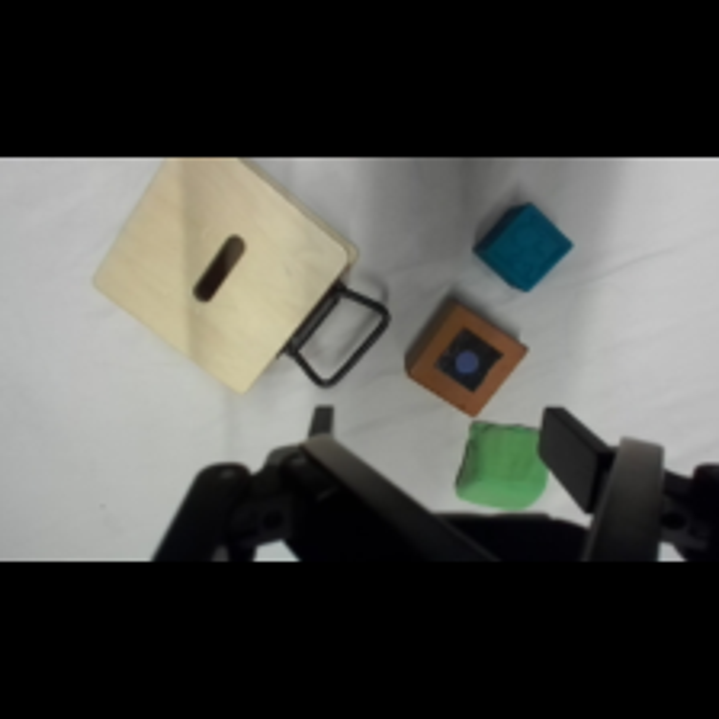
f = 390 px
Prompt: camera to the surface at (85, 380) distance pls
Measure in centimetres. Just the number.
Response: 45.0

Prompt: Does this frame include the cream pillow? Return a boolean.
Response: false

Prompt: Which is farther out, the surface at (49, 316) or the surface at (181, 274)?
Response: surface at (49, 316)

